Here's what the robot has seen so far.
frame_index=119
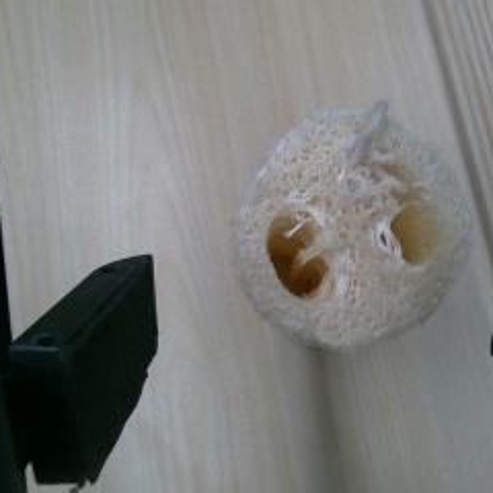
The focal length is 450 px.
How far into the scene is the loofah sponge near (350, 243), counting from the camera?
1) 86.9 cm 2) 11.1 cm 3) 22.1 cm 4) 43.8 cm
2
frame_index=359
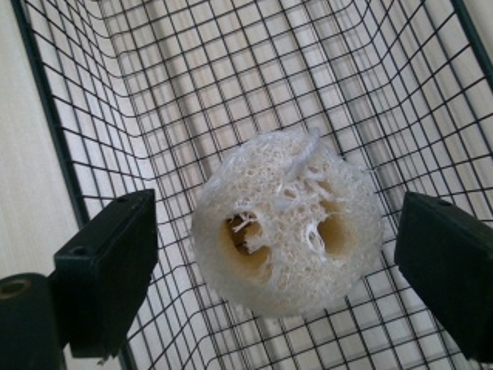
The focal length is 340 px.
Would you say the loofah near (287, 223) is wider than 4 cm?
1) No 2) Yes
2
